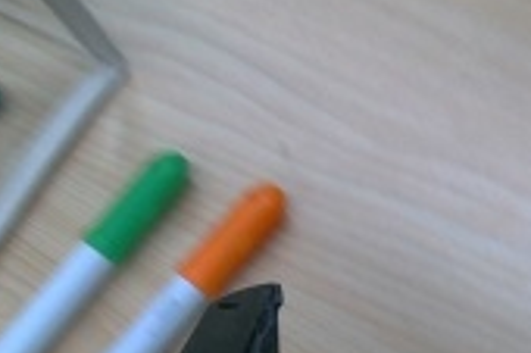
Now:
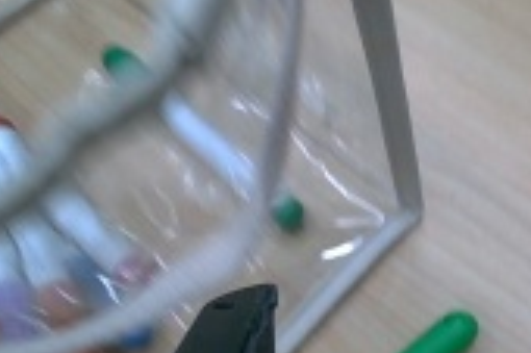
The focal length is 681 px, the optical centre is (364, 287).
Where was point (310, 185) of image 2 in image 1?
[5, 61]
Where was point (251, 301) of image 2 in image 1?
on the gripper
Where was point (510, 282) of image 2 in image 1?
[227, 117]
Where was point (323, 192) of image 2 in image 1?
[19, 65]
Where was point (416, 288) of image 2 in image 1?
[130, 143]
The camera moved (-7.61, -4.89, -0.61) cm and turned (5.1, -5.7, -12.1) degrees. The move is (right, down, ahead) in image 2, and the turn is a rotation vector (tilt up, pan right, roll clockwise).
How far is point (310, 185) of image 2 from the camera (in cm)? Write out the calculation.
In image 1: (5, 61)
Lens distortion: small
With the camera's turn undone = (5, 61) rotated by (-5.1, 5.7, 12.1) degrees = (140, 76)
Parallax in x = 140 - 310 = -170 px
Pixels from centre = 140 - 364 = -224 px
Depth = (focal length × move right - pixels from centre × move ahead) / parallax = (681 × (-7.61) - (-224) × (-0.61)) / (-170) = (-5182.41 - 136.64) / (-170) = -5319.05 / (-170) = 31.3 cm
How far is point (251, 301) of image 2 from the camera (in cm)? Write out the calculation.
In image 1: it moves with the camera, so can't triangulate
Estimated depth ≈ 9.8 cm
